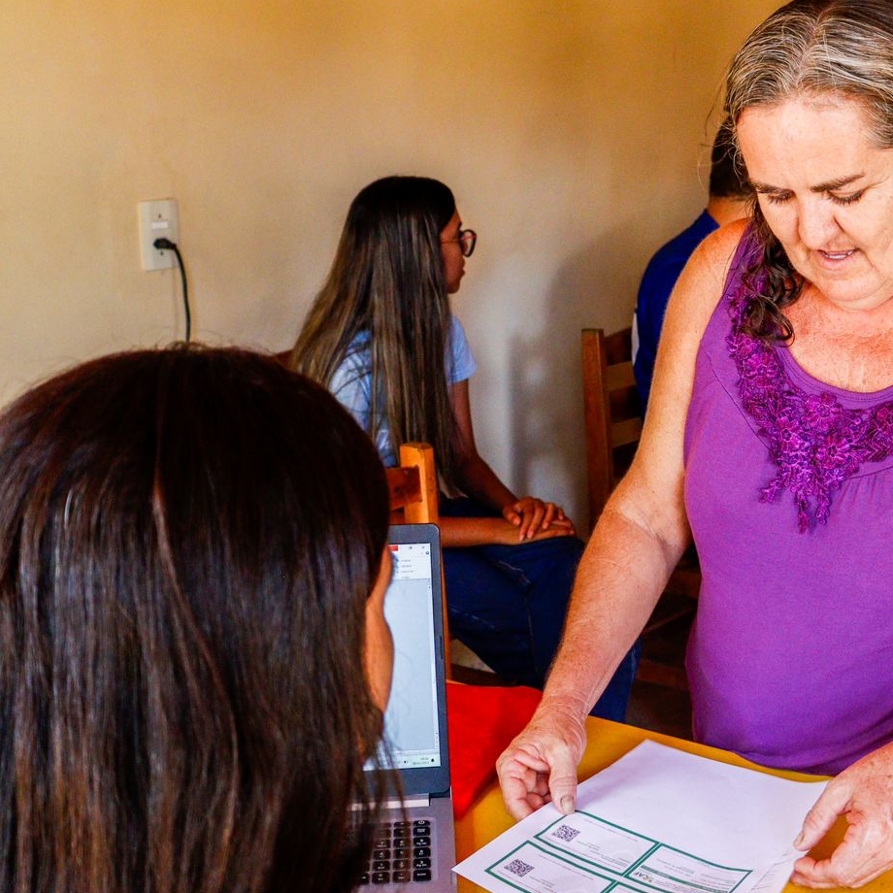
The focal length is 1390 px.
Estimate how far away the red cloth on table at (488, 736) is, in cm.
155.9
